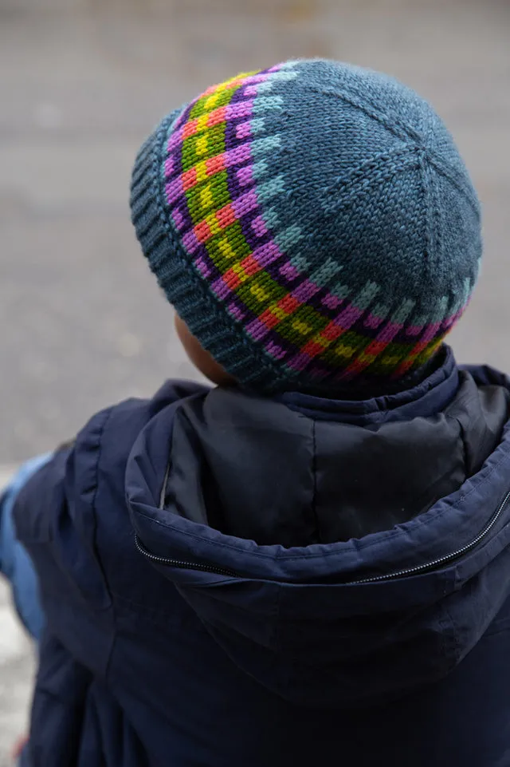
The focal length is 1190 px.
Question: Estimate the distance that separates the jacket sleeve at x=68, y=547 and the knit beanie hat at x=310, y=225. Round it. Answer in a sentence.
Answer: That's roughly 22 cm.

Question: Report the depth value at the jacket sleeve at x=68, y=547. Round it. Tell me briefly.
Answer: 65 cm.

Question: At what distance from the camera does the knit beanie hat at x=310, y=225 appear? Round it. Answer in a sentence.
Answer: Its depth is about 58 cm.

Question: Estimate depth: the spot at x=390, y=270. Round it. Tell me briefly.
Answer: Estimated at 58 cm.

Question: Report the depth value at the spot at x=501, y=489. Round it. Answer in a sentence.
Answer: It's 60 cm away.

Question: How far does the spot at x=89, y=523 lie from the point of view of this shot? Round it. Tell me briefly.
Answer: Roughly 63 cm from the viewpoint.

